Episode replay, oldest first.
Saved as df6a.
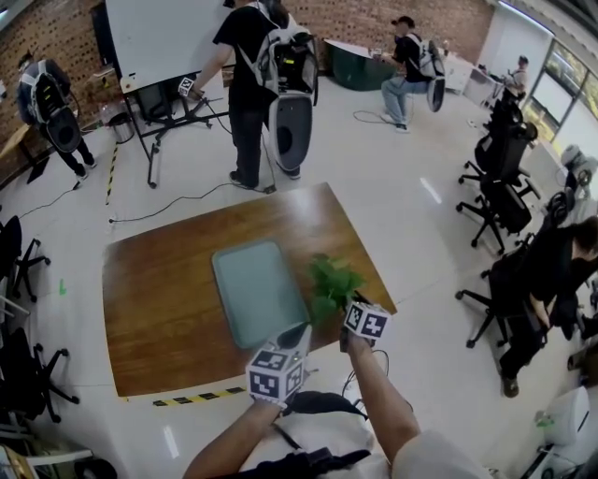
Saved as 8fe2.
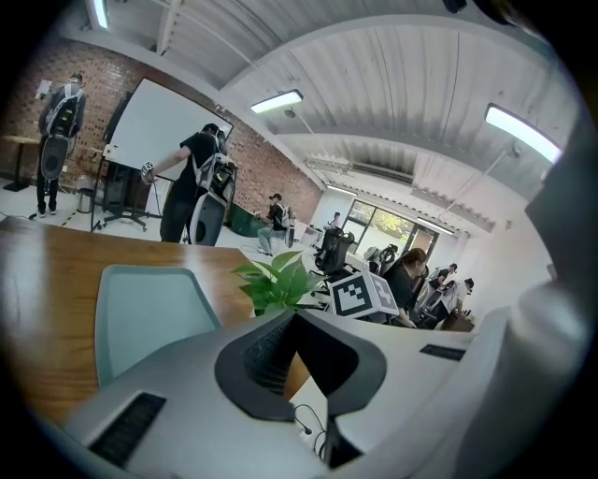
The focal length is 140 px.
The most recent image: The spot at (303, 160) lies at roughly 4.65 m from the camera.
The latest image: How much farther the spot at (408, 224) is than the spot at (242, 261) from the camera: 3.62 m.
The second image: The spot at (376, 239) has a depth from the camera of 4.84 m.
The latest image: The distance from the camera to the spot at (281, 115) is 2.76 m.
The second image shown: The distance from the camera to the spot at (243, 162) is 3.18 m.
